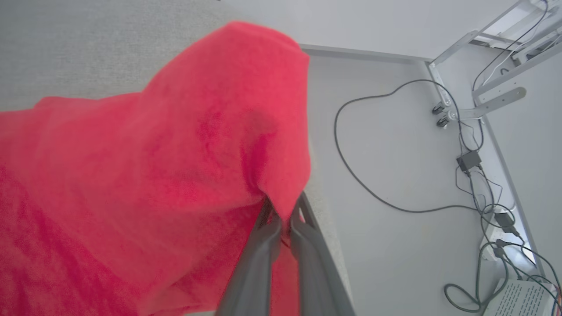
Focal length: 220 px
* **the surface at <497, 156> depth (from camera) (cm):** 85.9
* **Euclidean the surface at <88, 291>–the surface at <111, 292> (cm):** 1.7
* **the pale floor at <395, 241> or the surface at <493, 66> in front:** pale floor at <395, 241>
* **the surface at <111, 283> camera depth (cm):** 14.8
